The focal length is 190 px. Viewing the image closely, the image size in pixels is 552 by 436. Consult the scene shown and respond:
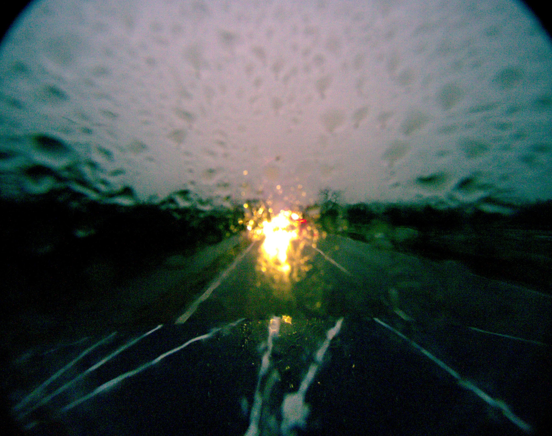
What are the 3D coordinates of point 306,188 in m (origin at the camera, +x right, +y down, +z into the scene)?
(0.34, -0.37, 2.26)

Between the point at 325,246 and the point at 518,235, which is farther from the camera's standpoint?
the point at 518,235

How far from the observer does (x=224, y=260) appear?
28.5 ft

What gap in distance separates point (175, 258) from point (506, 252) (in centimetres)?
2141

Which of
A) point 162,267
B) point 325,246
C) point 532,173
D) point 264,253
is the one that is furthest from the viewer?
point 325,246

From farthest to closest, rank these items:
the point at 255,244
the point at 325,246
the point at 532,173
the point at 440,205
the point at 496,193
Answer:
the point at 440,205
the point at 496,193
the point at 255,244
the point at 325,246
the point at 532,173

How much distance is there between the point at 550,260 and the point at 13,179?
43851 mm

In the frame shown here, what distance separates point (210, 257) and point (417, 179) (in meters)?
9.14

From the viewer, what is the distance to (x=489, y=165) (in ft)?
4.75

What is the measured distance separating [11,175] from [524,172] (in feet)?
125

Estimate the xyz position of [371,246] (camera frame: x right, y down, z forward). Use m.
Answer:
(5.93, 1.65, 12.16)

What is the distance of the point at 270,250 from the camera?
10.2 m

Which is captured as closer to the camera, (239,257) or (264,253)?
(239,257)

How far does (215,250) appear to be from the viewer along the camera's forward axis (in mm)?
11876

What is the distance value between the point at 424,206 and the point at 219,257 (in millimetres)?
63307

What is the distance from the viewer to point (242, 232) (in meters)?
27.2

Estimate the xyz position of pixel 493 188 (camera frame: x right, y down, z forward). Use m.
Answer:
(38.26, -5.53, 34.29)

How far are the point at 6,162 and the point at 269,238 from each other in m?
28.3

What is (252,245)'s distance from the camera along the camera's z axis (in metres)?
12.1

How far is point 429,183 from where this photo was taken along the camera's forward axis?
1765 millimetres

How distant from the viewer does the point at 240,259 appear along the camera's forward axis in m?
8.11

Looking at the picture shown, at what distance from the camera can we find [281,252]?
9.53 m
